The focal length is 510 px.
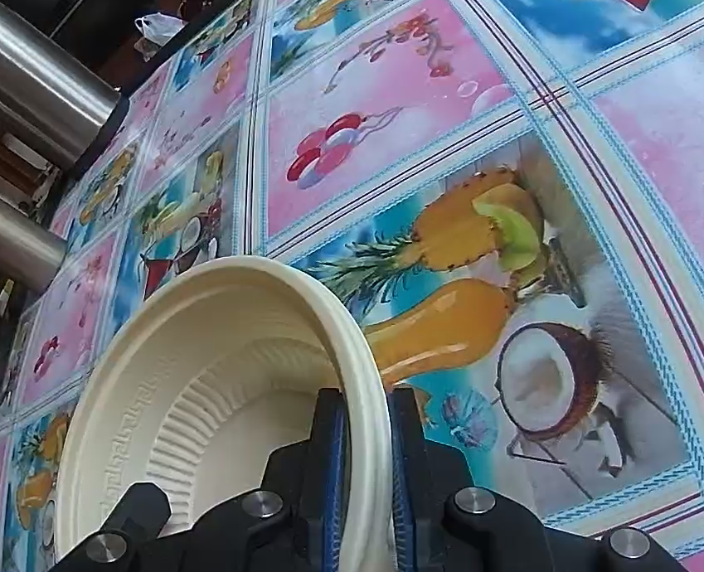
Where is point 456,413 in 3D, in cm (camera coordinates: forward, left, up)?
(14.0, -2.9, -3.6)

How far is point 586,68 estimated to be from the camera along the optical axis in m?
0.166

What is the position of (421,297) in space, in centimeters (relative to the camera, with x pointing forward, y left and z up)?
(16.6, -2.3, -0.4)

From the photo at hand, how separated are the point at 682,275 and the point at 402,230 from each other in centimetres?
10.0

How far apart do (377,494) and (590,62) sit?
16.8 cm

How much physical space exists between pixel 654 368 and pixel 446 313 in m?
0.067

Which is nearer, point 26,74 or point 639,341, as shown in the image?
point 639,341

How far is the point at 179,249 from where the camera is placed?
28.4 centimetres

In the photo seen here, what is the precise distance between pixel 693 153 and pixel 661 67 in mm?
42

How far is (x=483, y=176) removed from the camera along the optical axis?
17.3cm

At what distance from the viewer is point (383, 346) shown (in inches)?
6.54

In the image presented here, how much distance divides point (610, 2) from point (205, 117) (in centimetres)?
29.5

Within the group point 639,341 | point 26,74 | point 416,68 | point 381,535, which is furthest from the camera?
point 26,74

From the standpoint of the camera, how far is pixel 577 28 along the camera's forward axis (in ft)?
0.583

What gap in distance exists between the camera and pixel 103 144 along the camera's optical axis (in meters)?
0.542

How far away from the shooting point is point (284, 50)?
1.101 ft

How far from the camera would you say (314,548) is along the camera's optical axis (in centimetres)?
7.3

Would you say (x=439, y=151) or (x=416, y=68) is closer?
(x=439, y=151)

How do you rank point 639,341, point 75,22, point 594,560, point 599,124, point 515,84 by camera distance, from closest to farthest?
point 594,560 < point 639,341 < point 599,124 < point 515,84 < point 75,22

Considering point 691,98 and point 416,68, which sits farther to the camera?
point 416,68

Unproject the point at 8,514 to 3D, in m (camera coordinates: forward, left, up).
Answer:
(0.293, 0.259, -0.174)

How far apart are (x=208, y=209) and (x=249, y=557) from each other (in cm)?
23.9

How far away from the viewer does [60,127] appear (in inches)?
20.29
